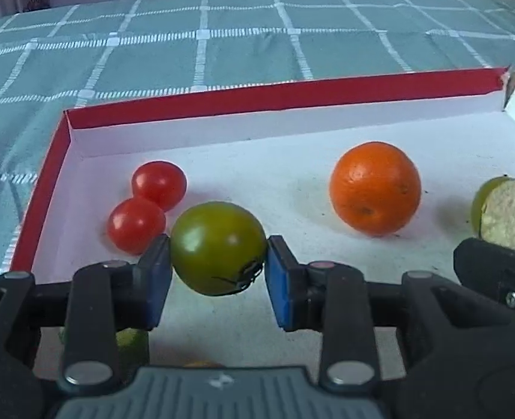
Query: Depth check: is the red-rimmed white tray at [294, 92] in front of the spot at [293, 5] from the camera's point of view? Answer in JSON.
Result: {"value": true}
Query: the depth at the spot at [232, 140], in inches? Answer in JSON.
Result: {"value_in": 11}
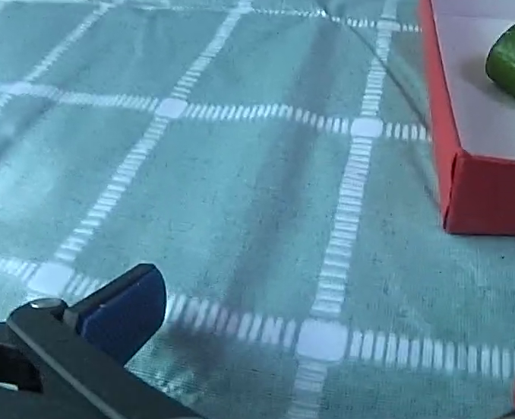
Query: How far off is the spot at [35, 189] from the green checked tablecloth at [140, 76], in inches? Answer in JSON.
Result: {"value_in": 3}
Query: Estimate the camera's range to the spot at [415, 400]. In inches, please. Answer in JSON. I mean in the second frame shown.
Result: {"value_in": 6}
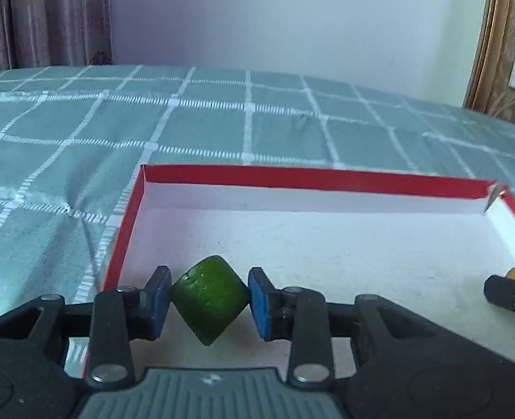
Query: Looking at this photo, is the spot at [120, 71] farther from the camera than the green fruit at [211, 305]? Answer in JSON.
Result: {"value": true}
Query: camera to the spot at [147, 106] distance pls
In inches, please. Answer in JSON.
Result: {"value_in": 15}
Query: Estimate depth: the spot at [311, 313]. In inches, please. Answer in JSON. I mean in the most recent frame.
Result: {"value_in": 4}
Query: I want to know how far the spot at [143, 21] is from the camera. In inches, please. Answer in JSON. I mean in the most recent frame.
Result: {"value_in": 40}
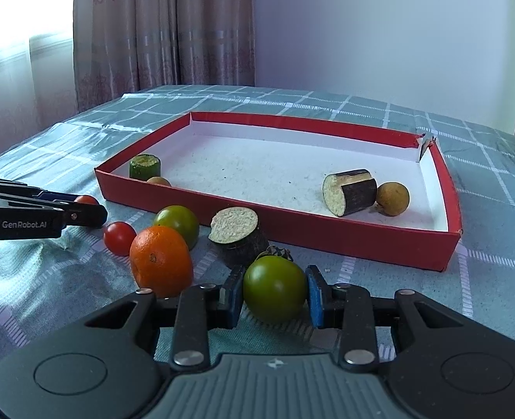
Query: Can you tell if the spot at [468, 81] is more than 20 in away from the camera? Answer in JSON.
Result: {"value": true}
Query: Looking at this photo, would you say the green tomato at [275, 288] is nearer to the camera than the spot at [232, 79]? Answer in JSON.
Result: {"value": true}
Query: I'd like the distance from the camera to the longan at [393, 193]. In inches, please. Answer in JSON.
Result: {"value_in": 9}
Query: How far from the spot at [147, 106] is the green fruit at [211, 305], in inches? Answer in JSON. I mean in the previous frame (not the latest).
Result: {"value_in": 12}
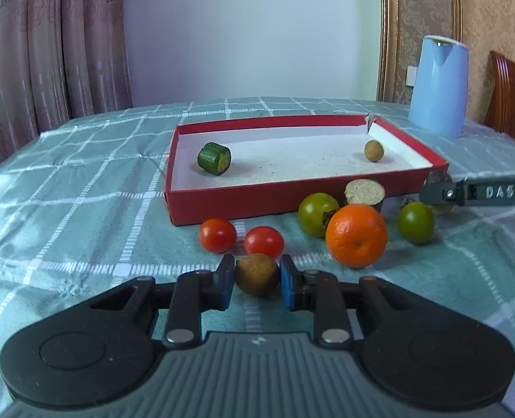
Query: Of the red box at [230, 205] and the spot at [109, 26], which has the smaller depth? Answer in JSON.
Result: {"value": "red box at [230, 205]"}
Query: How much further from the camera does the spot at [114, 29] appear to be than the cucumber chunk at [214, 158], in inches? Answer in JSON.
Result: {"value_in": 27}
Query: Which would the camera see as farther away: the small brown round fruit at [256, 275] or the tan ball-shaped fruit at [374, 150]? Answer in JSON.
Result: {"value": "tan ball-shaped fruit"}
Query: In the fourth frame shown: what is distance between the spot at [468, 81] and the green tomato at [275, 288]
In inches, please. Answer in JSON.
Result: {"value_in": 43}
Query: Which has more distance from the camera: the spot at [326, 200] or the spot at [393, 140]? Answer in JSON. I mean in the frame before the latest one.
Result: {"value": "spot at [393, 140]"}
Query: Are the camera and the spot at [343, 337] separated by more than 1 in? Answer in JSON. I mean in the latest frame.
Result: {"value": true}
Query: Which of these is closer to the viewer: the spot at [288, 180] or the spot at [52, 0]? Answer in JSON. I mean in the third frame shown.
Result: {"value": "spot at [288, 180]"}
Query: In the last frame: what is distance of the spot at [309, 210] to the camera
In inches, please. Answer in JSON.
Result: {"value_in": 8}
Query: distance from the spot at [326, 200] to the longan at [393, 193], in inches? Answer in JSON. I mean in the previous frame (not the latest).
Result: {"value_in": 2}
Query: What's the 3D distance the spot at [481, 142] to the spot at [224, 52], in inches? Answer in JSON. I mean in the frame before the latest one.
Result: {"value_in": 46}
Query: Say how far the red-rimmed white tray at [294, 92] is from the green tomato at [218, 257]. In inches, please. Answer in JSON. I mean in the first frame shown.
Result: {"value_in": 6}
